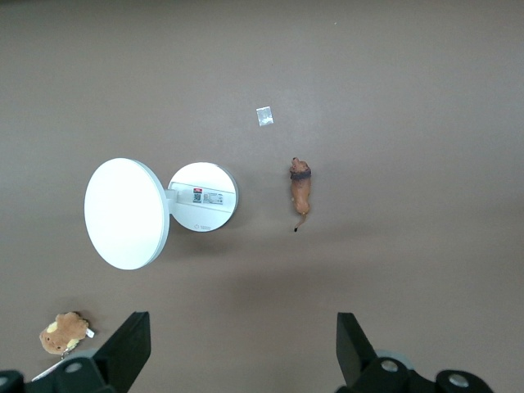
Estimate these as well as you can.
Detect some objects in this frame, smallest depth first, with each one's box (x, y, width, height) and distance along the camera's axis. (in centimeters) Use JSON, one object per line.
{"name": "white round lamp", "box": [84, 158, 154, 112], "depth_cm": 33.4}
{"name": "brown animal figurine", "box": [290, 157, 21, 75], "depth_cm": 49.8}
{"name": "brown plush keychain", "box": [39, 312, 55, 44], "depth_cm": 58.6}

